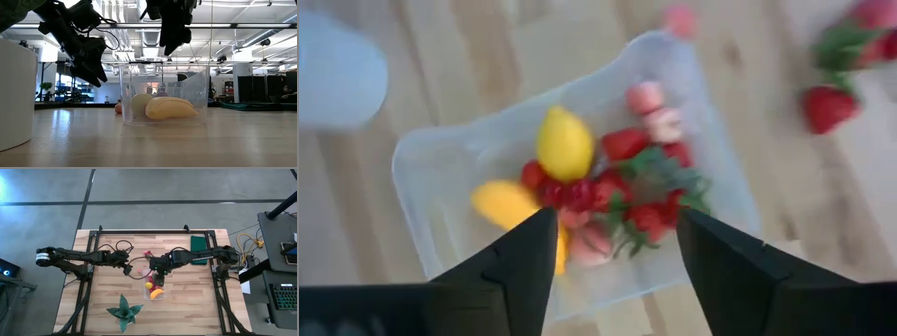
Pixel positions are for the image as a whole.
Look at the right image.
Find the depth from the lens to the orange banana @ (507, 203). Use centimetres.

22.9

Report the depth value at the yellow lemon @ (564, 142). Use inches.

8.5

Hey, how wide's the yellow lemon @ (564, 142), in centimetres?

4.1

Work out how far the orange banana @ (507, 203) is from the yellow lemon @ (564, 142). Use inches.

2.6

